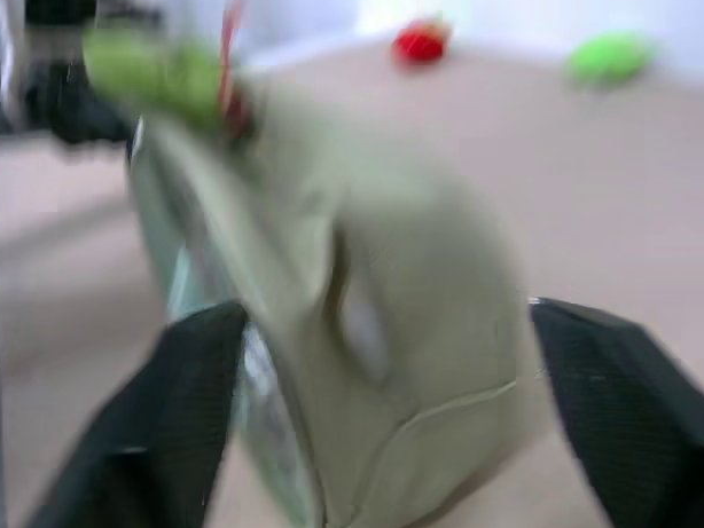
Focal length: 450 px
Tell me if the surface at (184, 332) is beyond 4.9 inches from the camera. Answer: nope
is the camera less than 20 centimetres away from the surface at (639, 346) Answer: yep
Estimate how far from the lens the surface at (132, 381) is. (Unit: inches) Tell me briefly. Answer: Looking through the camera, the surface at (132, 381) is about 2.6 inches away.
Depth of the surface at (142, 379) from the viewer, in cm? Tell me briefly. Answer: Relative to the camera, the surface at (142, 379) sits at a depth of 6.7 centimetres.
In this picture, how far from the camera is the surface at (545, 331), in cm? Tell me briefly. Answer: The z-distance from the camera to the surface at (545, 331) is 9.6 centimetres.
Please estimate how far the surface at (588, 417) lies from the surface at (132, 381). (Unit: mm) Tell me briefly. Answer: From the surface at (588, 417) to the surface at (132, 381) it is 76 millimetres.
